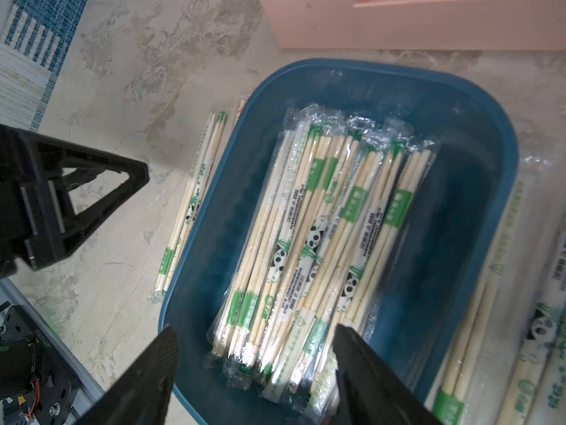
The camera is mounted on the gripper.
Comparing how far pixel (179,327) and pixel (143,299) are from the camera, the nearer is pixel (179,327).
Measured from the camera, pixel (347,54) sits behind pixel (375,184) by 37 mm.
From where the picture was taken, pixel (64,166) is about 122 mm away.
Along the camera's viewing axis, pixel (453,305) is 126 mm out.
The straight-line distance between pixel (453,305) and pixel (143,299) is 290 mm.
